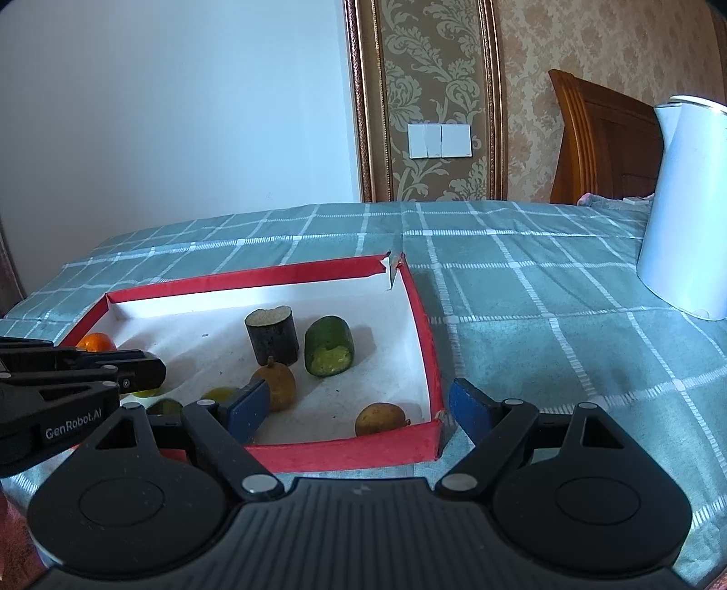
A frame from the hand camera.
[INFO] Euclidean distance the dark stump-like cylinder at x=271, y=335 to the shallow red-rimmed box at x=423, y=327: 10 centimeters
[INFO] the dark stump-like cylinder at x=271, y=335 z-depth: 23 centimeters
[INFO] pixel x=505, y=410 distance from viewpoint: 9 centimeters
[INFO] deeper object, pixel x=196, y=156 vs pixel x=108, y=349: Pixel x=196, y=156
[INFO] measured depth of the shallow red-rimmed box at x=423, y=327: 22 centimeters
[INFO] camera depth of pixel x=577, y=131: 75 centimeters
